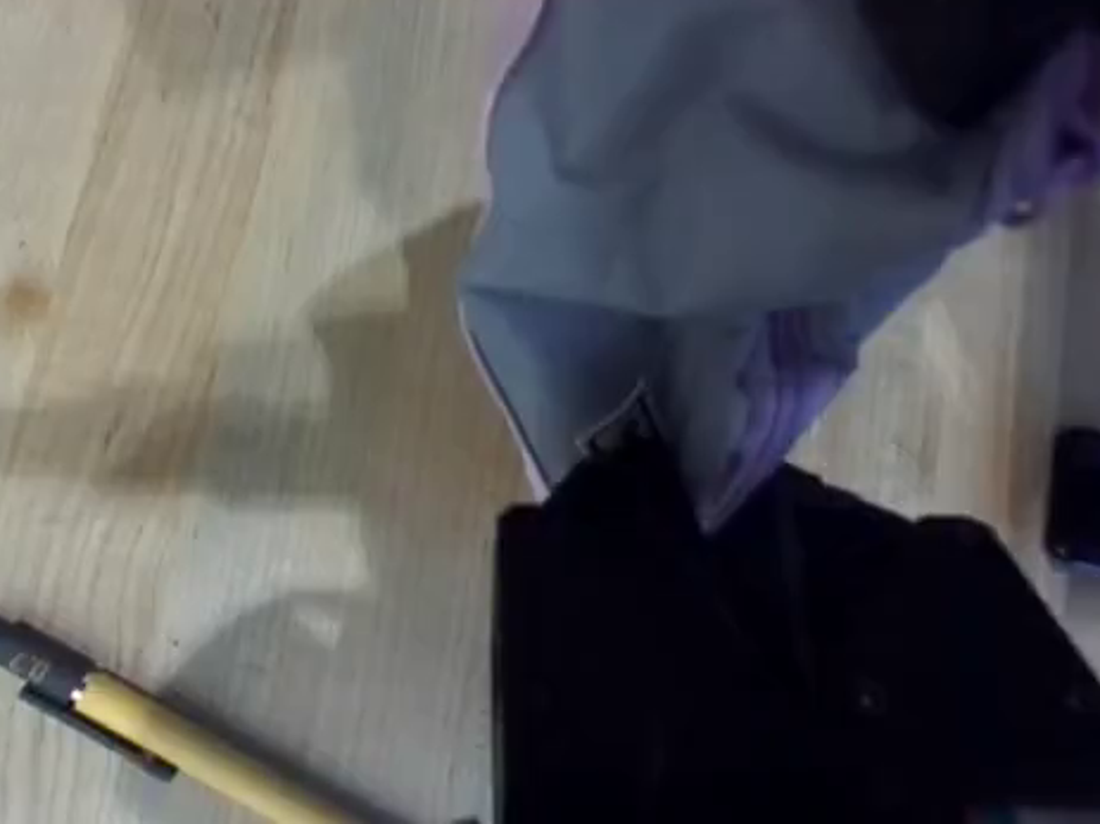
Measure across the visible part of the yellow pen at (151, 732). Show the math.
Actual span: about 1.4 cm
Edge pixels: (136, 760), (166, 709)
Apparent span = sqrt((166 - 136)^2 + (760 - 709)^2) = 59 px
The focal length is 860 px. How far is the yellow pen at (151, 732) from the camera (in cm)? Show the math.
Depth = focal length * actual span / apparent span = 860 * 1.4 / 59 = 20.4 cm
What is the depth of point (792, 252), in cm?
13.8
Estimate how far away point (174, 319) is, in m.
0.239
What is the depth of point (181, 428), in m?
0.236
